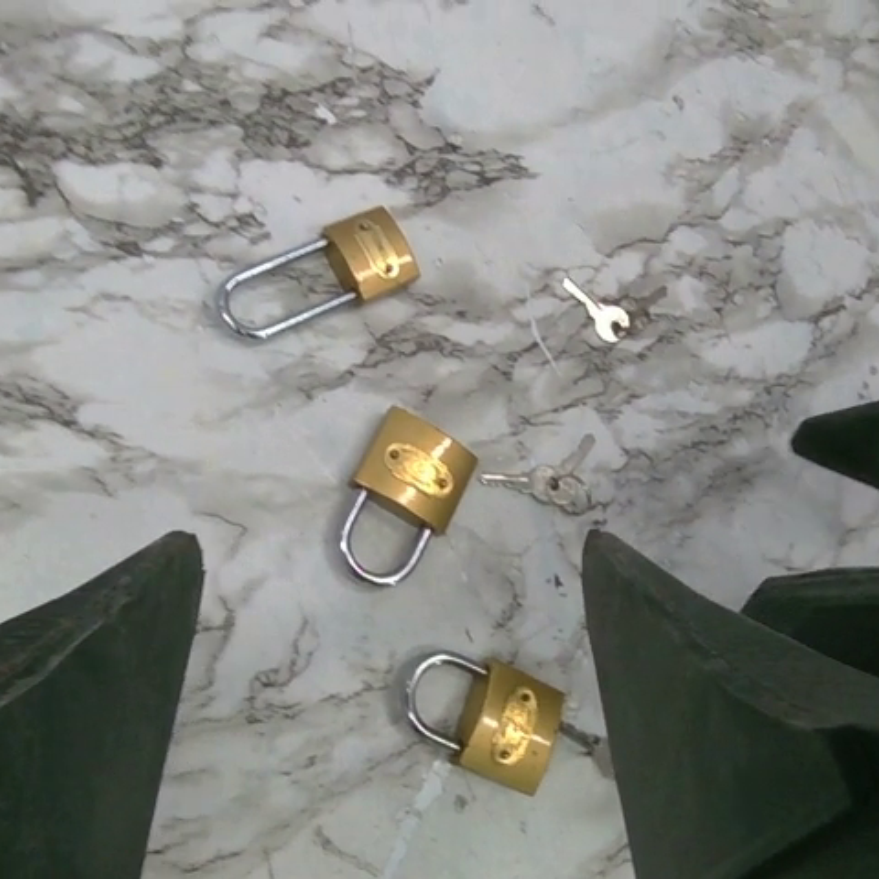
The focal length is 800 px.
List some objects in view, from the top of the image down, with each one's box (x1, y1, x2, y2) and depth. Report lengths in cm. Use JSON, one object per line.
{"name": "brass padlock", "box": [216, 207, 419, 341], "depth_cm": 27.8}
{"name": "small silver key", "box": [560, 277, 630, 344], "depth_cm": 33.4}
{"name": "brass padlock", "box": [339, 407, 478, 586], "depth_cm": 26.9}
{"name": "brass padlock", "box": [405, 652, 564, 795], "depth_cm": 26.3}

